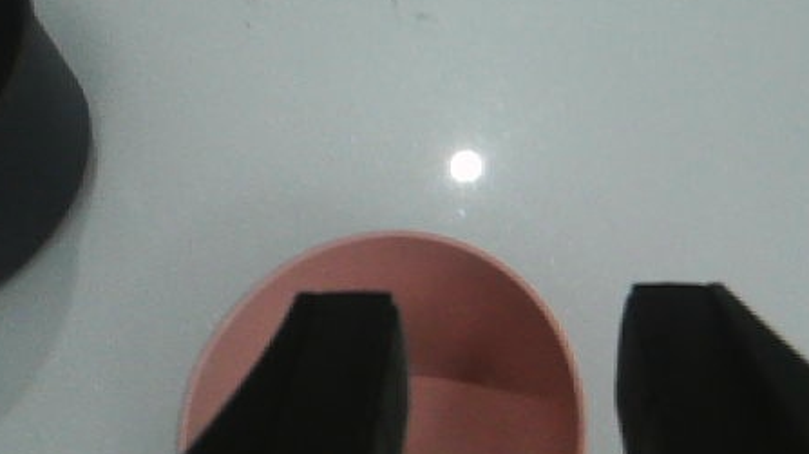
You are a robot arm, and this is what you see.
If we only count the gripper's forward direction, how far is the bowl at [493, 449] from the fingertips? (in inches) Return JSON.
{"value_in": 6.7}
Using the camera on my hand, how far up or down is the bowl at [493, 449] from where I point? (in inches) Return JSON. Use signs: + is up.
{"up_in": -6.4}
